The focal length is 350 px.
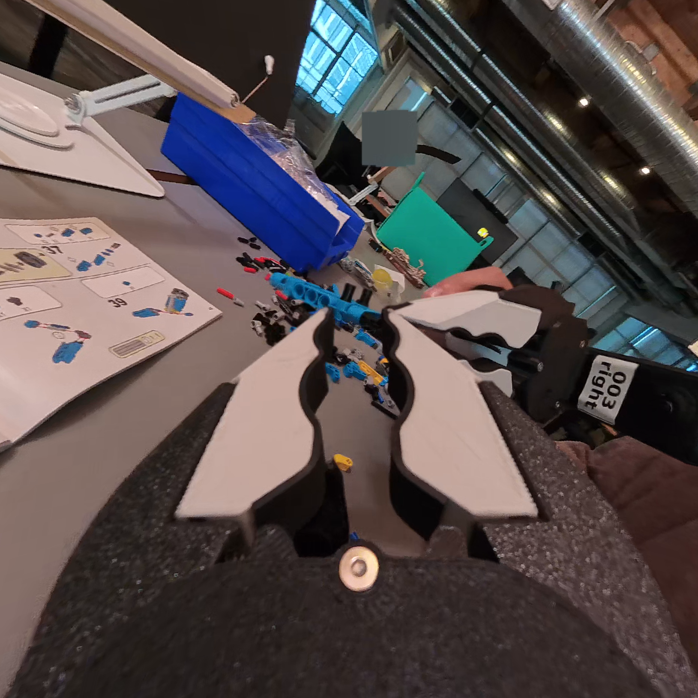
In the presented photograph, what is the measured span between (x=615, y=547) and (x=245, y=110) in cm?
48.0

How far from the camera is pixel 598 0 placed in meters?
2.727

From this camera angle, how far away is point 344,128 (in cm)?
309.1

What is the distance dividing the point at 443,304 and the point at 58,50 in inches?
100.79

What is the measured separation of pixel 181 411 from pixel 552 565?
21.4 cm

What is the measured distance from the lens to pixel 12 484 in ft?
0.473

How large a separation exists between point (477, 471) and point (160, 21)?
383 millimetres

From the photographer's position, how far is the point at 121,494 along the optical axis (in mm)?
70

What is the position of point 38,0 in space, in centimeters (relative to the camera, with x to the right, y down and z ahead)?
(-18.5, -21.0, 21.1)

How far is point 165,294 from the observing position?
0.286 m

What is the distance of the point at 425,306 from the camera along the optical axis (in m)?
0.166

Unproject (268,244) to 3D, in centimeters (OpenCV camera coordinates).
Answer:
(-11.9, -15.8, 51.9)

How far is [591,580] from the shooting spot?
0.173 ft

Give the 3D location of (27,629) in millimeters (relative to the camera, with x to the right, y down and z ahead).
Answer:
(-106, 93, 121)

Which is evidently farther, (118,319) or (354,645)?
(118,319)

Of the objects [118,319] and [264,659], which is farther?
[118,319]

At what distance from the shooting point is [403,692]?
0.041 m

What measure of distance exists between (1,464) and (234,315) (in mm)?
205

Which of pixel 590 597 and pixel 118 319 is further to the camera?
pixel 118 319

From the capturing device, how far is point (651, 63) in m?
2.892

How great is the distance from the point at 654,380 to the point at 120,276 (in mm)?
357
